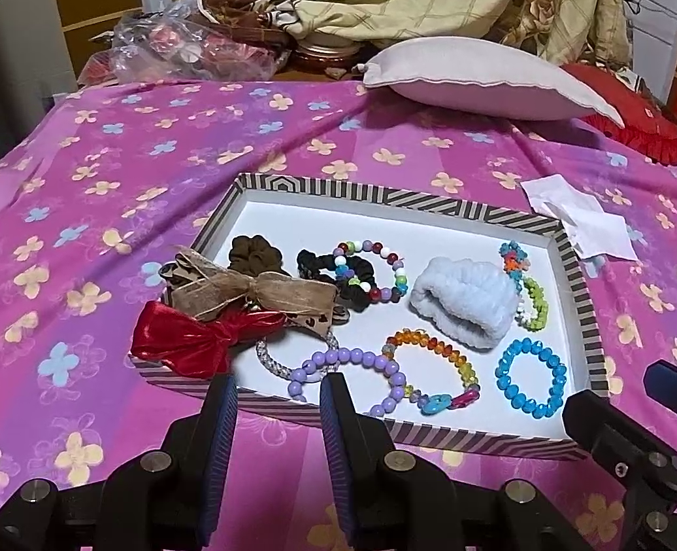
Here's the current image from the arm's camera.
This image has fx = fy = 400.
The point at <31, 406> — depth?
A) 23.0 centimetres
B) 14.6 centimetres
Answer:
A
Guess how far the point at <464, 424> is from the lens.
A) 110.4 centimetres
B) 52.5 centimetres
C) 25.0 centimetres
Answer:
C
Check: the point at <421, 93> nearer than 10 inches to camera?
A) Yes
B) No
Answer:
B
